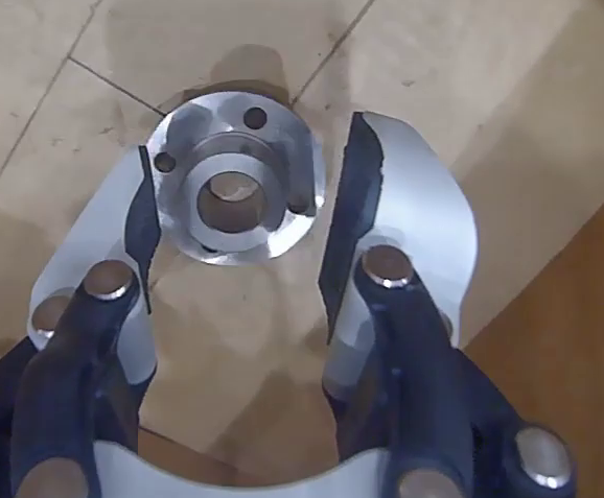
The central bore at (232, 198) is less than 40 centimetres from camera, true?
yes
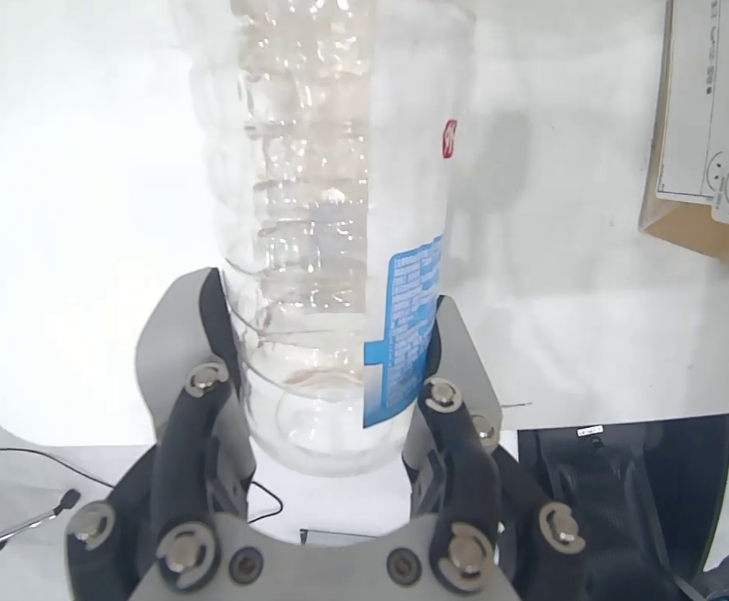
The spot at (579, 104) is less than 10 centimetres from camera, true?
no
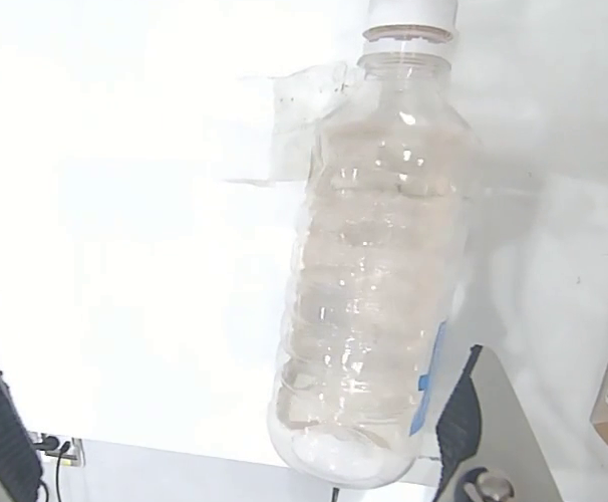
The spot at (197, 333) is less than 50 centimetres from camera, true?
yes
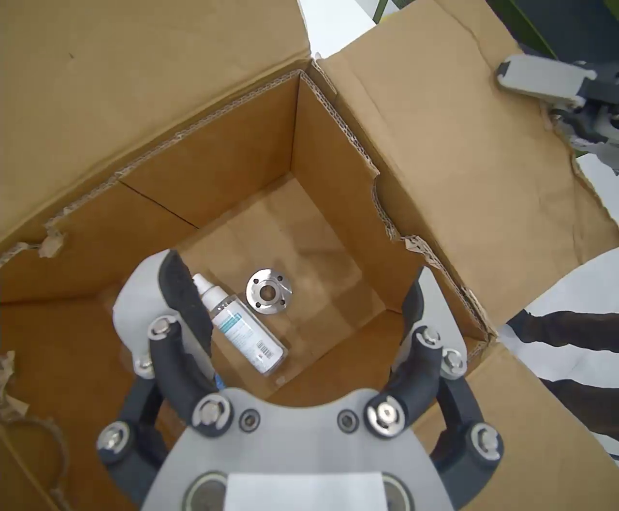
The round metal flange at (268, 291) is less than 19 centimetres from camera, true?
no
